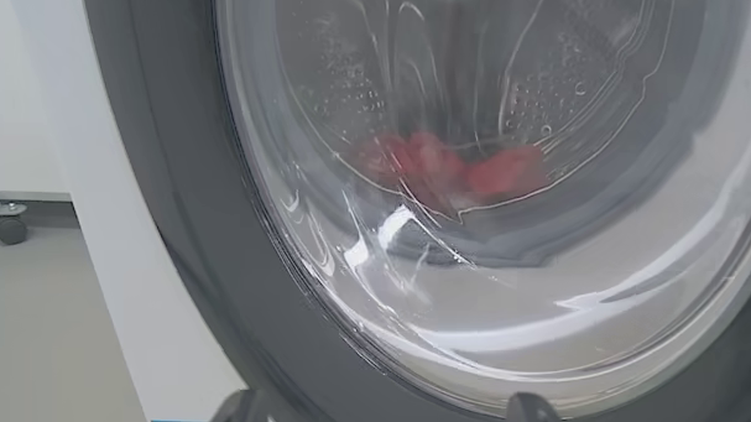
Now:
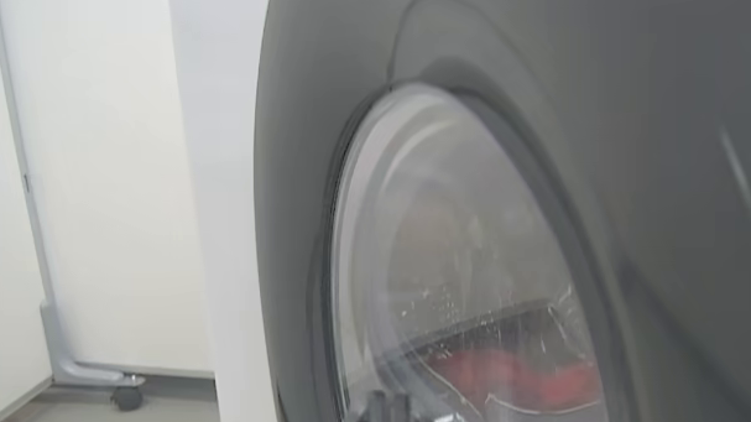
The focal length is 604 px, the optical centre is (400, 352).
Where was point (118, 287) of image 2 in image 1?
out of view
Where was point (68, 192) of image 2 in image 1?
out of view
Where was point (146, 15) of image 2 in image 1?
out of view
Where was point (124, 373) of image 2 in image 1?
out of view
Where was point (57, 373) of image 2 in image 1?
out of view
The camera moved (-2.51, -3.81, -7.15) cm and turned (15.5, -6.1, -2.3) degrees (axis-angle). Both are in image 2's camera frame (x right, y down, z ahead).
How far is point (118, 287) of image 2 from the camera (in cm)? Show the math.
Same point in image 1: out of view, so can't triangulate
Depth by eye: about 119.8 cm
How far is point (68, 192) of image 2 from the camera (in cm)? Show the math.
Same point in image 1: out of view, so can't triangulate
Depth by eye: about 112.7 cm
